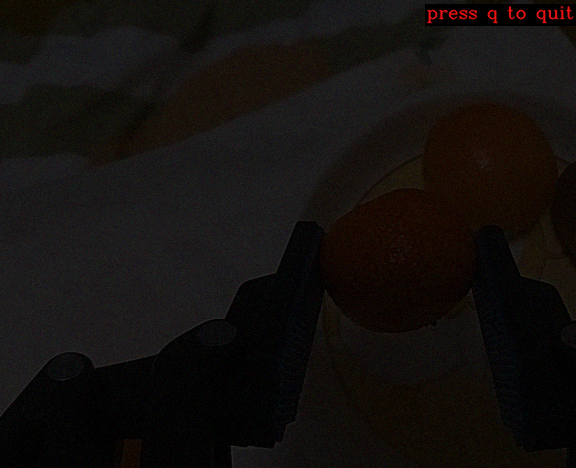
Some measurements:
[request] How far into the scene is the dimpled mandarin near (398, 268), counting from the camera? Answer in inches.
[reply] approximately 3.9 inches
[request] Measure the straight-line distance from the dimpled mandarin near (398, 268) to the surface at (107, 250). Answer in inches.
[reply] approximately 6.9 inches
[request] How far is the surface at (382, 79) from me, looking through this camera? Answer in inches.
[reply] approximately 10.8 inches
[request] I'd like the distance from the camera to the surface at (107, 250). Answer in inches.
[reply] approximately 9.3 inches
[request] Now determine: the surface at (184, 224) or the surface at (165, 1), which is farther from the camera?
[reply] the surface at (165, 1)
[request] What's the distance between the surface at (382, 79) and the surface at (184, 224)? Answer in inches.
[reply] approximately 5.3 inches
